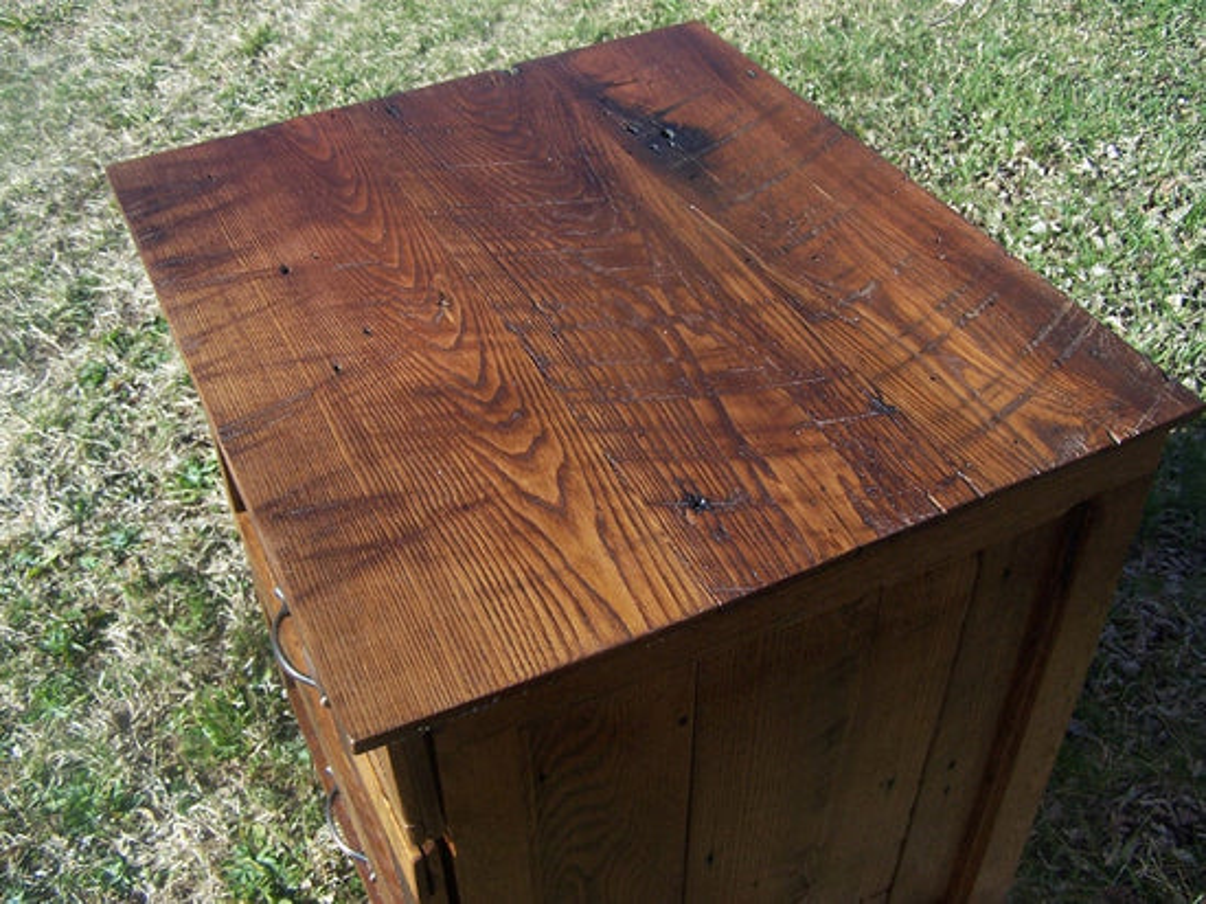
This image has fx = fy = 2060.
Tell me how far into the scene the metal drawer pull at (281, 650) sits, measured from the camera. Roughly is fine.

1.5 metres

